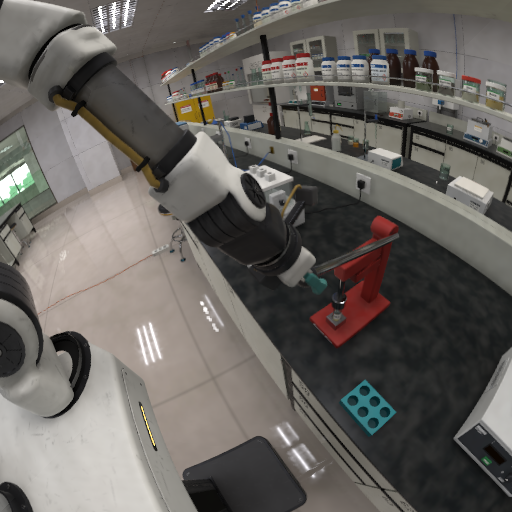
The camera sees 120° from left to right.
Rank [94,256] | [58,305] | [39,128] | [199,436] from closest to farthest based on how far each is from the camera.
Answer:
[199,436]
[58,305]
[94,256]
[39,128]

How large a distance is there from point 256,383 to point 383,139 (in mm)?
3496

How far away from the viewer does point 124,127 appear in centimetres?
14.0

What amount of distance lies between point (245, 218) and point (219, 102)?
6998 millimetres

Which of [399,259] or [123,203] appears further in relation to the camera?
[123,203]

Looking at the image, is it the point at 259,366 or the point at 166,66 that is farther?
the point at 166,66

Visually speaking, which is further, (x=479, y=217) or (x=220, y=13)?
(x=220, y=13)

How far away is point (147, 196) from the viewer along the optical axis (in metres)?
3.870

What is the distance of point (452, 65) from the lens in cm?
179.6

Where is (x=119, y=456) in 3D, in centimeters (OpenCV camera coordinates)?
(-12.1, 17.8, 14.0)

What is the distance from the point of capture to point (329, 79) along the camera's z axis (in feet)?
2.669

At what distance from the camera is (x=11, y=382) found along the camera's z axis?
125 millimetres

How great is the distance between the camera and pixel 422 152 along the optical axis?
249.4cm

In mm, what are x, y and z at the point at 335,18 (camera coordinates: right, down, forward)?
(376, -1123, 717)

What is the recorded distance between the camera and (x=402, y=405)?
421mm

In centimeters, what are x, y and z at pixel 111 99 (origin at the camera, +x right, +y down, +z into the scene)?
(-10.1, -10.9, 12.5)

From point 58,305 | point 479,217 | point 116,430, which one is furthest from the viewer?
point 58,305

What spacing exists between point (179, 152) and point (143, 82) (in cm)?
657.1

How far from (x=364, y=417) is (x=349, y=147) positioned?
74.36 inches

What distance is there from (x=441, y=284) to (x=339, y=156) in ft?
2.621

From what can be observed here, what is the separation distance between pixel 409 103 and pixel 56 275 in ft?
19.108

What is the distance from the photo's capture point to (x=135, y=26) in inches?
91.91

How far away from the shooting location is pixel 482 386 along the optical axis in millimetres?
371
